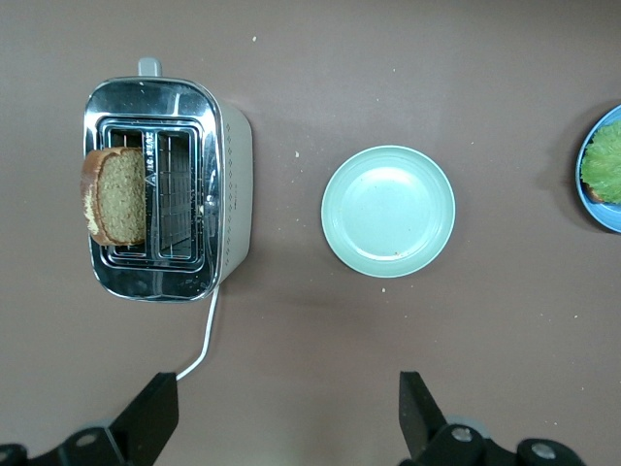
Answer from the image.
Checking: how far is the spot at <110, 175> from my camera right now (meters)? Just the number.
0.378
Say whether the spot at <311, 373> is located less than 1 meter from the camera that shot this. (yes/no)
Yes.
